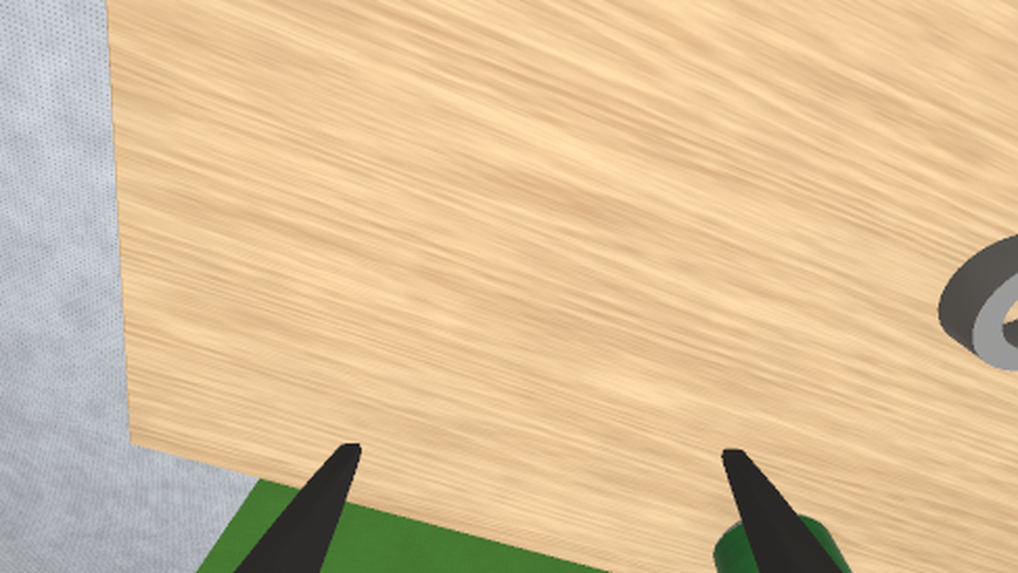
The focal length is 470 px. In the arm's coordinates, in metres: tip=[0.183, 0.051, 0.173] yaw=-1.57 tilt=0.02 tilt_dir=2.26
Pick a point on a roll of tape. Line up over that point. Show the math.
Roll of tape: at (996, 287)
Spot straight below the gripper: (545, 282)
Offset right in the image ≈ 0.168 m
Offset up in the image ≈ 0.010 m
Image right, in the arm's axes = (cos(yaw), sin(yaw)) = (cos(-1.57), sin(-1.57)) = (0.001, -1.000)
Image up, in the arm's axes = (-sin(yaw), cos(yaw)) = (1.000, 0.001)
Move = offset right × image right + offset up × image up = 0.168 × (0.001, -1.000) + 0.010 × (1.000, 0.001) = (0.010, -0.168) m
Target = tip + move = (0.183, 0.051) + (0.010, -0.168) = (0.193, -0.117) m
Length of the move = √(0.010² + (-0.168)²) = 0.168 m
Lined up before the move (within 0.02 m)? 0.168 ≥ 0.02, so no
